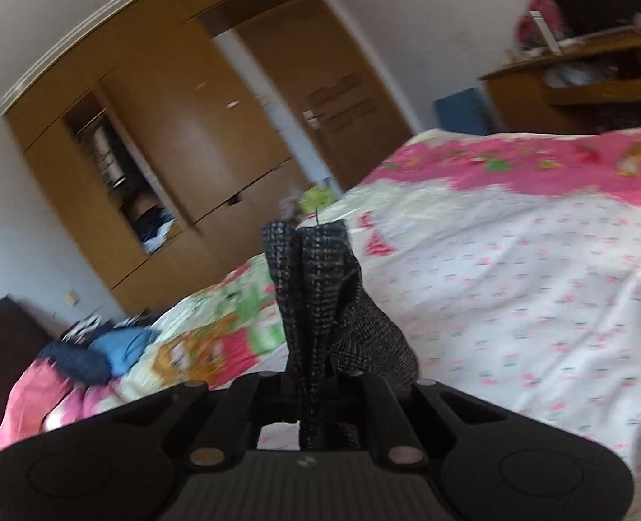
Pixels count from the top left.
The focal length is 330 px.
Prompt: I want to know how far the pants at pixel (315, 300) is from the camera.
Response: approx. 91 millimeters

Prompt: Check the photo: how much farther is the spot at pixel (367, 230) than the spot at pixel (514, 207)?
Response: approx. 266 millimeters

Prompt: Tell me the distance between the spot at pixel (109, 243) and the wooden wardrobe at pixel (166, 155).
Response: approx. 772 millimeters

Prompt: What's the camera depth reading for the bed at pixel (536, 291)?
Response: approx. 321 millimeters

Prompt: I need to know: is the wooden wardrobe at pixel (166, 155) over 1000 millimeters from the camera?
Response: yes

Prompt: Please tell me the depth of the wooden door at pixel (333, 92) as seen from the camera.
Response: approx. 2751 millimeters

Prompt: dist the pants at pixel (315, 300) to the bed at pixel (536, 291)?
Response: approx. 340 millimeters

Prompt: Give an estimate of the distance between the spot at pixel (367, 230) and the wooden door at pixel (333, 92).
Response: approx. 2472 millimeters

